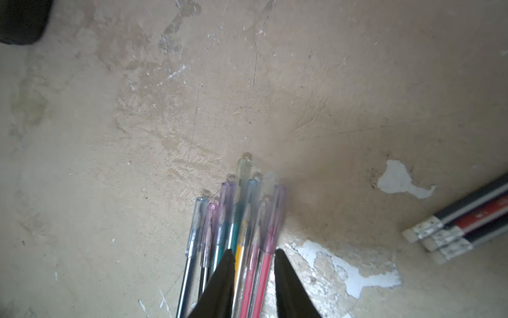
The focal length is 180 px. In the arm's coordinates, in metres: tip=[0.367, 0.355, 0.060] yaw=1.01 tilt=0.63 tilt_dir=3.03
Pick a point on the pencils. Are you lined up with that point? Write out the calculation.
Pencils: pixel (264, 272)
Going straight down, the gripper lands at: (269, 237)
Error right in the picture ≈ -0.003 m
Error up in the picture ≈ -0.025 m
Picture right, in the arm's axes = (cos(yaw), sin(yaw)) = (cos(1.01), sin(1.01)) = (0.532, 0.847)
Picture up, in the arm's axes = (-sin(yaw), cos(yaw)) = (-0.847, 0.532)
Move = error right * picture right + error up * picture up = -0.003 * (0.532, 0.847) + (-0.025) * (-0.847, 0.532) = (0.020, -0.016) m
Target = tip + move = (0.367, 0.355) + (0.020, -0.016) = (0.387, 0.339) m
Distance to move = sqrt(0.020^2 + (-0.016)^2) = 0.026 m
Lined up (within 0.02 m)? 0.026 >= 0.02, so no
